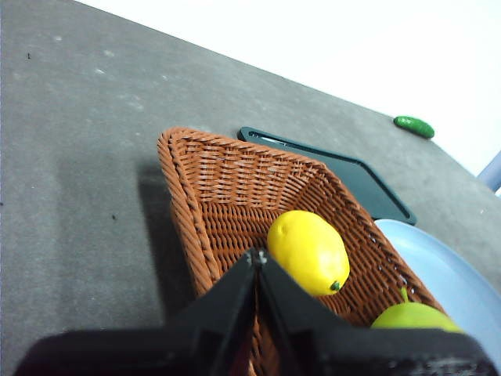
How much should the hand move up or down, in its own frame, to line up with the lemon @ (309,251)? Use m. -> down by 0.058
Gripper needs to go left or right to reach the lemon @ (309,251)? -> right
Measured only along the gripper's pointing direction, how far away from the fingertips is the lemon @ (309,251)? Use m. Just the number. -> 0.106
